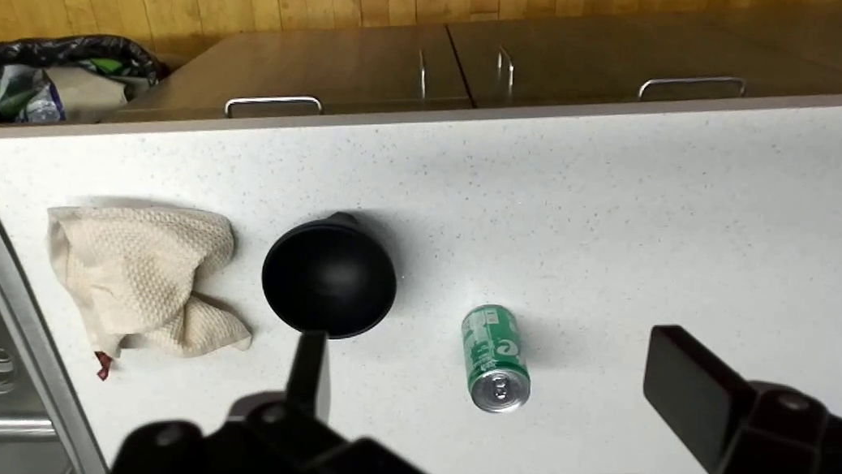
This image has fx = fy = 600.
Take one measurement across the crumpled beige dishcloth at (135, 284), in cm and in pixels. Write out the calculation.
Actual size ≈ 15.6 cm
Edges: (70, 295), (220, 270)
Apparent size = √((220 - 70)² + (295 - 270)²) = 152 px
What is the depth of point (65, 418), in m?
0.733
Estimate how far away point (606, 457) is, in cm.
72.4
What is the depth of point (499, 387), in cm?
52.9
